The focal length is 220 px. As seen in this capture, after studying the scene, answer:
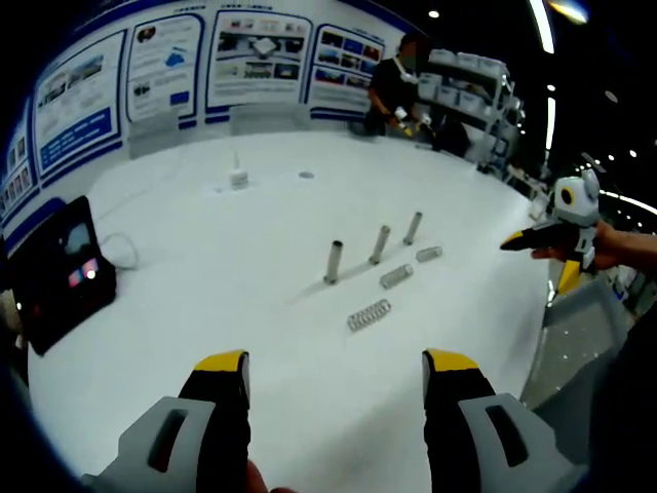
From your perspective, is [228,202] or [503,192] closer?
[228,202]

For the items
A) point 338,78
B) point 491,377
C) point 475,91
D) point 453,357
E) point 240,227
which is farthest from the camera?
point 475,91

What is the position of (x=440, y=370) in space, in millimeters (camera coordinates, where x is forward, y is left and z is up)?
(80, -50, -54)

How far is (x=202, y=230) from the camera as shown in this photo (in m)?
0.296

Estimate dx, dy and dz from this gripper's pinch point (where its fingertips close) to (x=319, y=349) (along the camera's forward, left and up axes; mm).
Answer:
(78, 15, -35)

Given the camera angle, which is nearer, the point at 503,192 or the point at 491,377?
the point at 491,377

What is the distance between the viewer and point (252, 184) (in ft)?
1.428

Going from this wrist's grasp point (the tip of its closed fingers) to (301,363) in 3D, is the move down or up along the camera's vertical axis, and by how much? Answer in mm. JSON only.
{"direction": "down", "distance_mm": 44}

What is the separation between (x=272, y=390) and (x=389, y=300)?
16.7cm

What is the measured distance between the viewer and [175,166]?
494 millimetres

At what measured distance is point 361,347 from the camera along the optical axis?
20.1 centimetres

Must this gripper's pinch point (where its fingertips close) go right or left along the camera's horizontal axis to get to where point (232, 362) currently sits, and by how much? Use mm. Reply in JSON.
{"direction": "left", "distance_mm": 52}

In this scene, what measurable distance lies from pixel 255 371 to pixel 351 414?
0.093 m

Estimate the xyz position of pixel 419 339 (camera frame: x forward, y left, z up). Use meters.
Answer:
(0.214, -0.097, -0.098)

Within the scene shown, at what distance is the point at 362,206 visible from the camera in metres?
0.424

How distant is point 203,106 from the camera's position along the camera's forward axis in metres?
1.337

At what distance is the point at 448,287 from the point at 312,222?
23.6cm

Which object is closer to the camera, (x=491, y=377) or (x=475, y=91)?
(x=491, y=377)

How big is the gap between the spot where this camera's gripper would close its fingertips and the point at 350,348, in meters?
0.092

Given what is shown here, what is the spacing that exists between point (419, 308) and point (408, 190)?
39.0 cm

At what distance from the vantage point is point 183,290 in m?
0.212

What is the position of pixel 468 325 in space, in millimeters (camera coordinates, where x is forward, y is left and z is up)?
(234, -180, -97)

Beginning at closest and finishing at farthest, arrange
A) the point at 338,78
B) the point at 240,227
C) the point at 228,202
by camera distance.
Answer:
the point at 240,227
the point at 228,202
the point at 338,78

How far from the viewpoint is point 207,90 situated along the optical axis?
1.260m

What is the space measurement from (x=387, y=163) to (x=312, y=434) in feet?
2.561

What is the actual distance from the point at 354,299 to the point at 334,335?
0.055m

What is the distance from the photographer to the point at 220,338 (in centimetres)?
18.1
